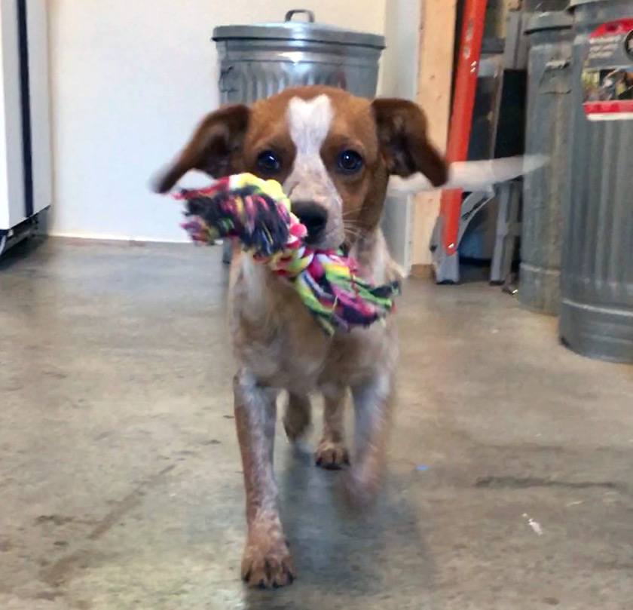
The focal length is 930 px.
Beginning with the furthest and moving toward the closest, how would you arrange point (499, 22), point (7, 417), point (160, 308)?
1. point (499, 22)
2. point (160, 308)
3. point (7, 417)

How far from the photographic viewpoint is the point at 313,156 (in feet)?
5.17

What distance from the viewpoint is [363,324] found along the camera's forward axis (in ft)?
4.81

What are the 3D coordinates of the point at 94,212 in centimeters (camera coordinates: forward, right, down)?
(503, -120, -50)

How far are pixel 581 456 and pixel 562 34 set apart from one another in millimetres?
1803

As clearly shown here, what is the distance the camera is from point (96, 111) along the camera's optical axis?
4934 millimetres

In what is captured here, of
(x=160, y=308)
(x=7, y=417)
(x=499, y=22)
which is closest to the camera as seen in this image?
(x=7, y=417)

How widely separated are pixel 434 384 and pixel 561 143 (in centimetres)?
132

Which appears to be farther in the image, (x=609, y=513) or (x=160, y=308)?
(x=160, y=308)

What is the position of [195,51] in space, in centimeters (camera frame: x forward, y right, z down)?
(483, -63, -131)

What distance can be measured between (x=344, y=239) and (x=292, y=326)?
180mm

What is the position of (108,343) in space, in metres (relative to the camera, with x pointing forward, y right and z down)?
(2.98, -0.66, 0.12)

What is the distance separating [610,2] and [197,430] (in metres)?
1.70

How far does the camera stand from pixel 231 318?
1.74 metres

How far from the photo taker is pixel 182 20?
479 centimetres

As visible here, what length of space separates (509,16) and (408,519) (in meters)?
2.78

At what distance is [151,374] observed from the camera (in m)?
2.66

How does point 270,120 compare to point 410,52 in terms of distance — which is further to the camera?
point 410,52

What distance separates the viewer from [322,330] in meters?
1.59

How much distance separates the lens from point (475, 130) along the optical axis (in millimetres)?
4289

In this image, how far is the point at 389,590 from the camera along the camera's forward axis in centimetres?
151

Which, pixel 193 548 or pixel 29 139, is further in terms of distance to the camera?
pixel 29 139

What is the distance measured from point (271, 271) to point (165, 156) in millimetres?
3534
